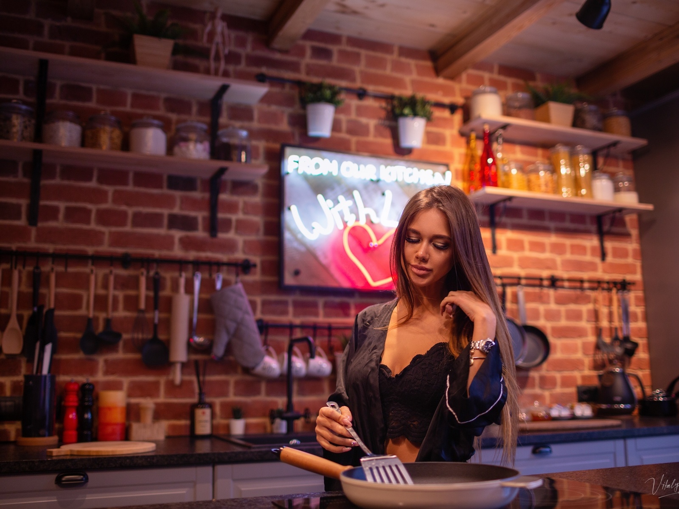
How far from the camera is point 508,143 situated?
3582 mm

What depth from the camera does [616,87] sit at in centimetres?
364

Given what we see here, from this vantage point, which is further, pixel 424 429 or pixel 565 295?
pixel 565 295

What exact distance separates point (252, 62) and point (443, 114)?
108 centimetres

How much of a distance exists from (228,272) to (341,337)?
0.62 meters

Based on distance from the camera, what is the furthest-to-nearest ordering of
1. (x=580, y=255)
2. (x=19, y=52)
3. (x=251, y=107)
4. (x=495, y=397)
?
1. (x=580, y=255)
2. (x=251, y=107)
3. (x=19, y=52)
4. (x=495, y=397)

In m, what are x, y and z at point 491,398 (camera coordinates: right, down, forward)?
(0.32, 0.31, 1.35)

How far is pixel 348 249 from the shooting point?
3.09 m

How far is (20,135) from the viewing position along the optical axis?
2.52 metres

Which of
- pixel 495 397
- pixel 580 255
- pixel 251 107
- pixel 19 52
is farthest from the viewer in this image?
pixel 580 255

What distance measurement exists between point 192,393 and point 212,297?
43cm

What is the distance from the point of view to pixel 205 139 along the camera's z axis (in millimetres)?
2816

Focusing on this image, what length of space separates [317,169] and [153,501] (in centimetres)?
166

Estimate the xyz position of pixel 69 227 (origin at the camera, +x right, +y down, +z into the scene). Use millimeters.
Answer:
(-1138, -114, 2664)

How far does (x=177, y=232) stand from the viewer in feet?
9.27

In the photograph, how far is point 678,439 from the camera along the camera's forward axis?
2.96 meters

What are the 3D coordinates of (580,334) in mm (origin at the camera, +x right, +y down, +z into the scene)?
(1355, 452, 3545)

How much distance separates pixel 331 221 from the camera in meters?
3.07

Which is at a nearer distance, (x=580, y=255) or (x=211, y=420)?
(x=211, y=420)

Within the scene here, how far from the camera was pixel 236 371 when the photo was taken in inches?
111

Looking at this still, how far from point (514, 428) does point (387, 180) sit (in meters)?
1.86

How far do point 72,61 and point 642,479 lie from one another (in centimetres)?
246

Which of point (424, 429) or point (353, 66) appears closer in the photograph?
point (424, 429)
